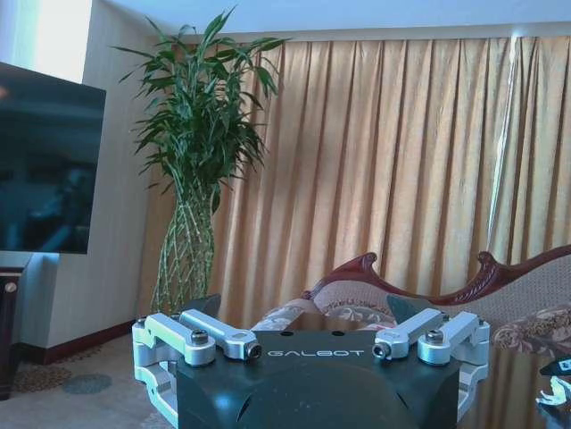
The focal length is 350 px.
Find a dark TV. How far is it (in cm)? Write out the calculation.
Position in the image: (50, 115)
Edges: (52, 77), (52, 251)
Apparent size = 251 - 77 = 174 px
True size ≈ 92.7 cm
Distance = focal length × true size / apparent size = 350 × 92.7 / 174 = 186.5 cm
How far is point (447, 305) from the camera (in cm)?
175.8
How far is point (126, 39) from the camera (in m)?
2.398
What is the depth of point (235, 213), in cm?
263.0
